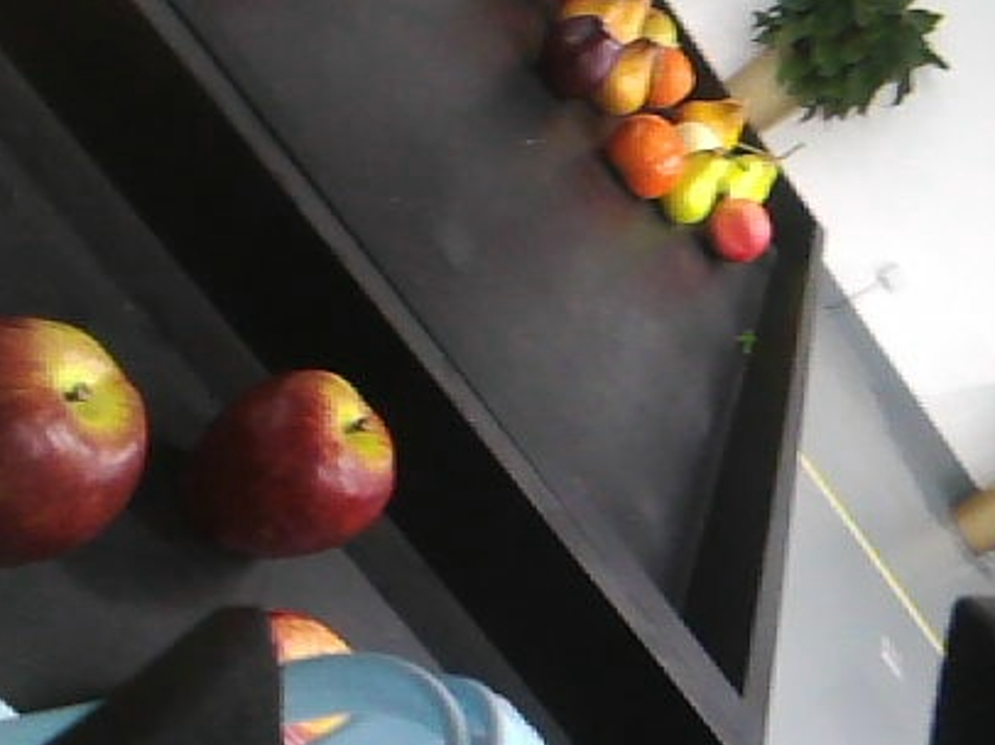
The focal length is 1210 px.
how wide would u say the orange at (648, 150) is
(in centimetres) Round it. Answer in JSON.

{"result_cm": 9}

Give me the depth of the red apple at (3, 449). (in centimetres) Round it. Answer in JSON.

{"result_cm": 36}

